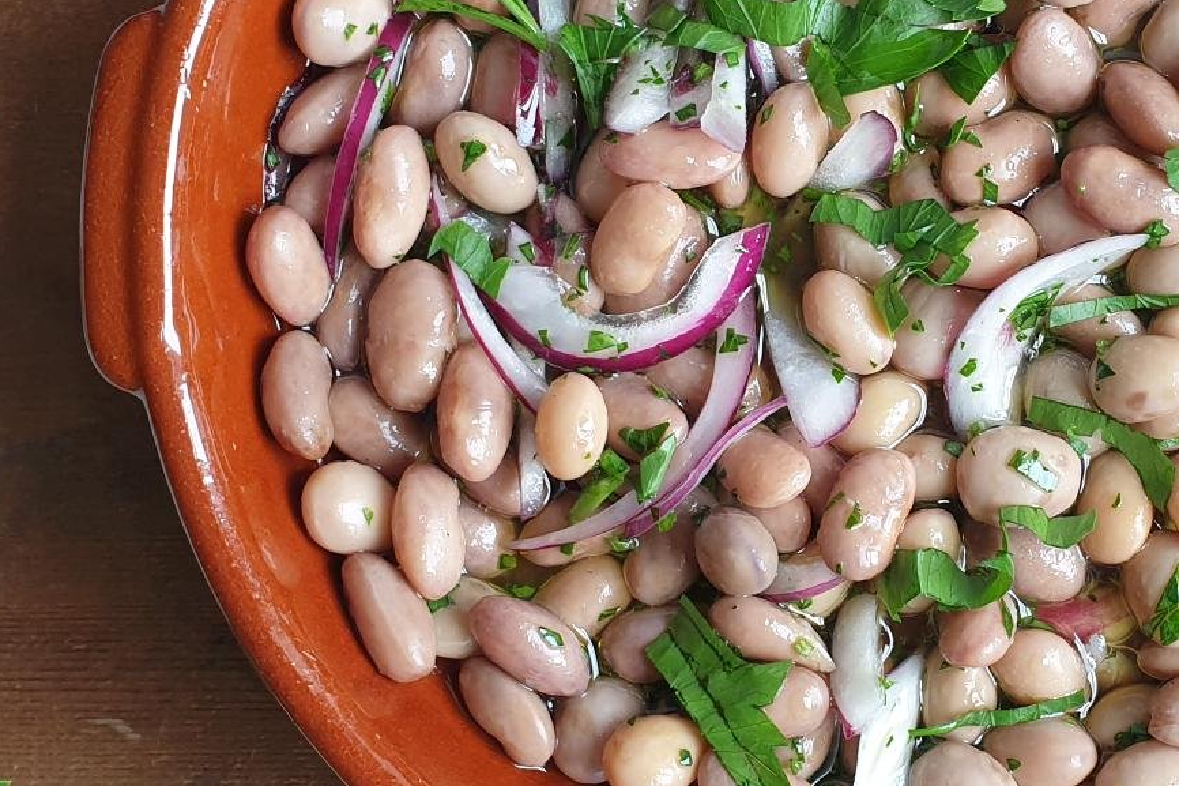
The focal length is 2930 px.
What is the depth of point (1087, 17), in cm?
48.4
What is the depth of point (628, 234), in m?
0.47
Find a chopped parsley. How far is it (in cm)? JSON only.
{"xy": [729, 710], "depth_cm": 47.8}
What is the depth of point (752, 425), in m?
0.48
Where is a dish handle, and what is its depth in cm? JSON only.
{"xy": [117, 199], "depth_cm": 44.1}
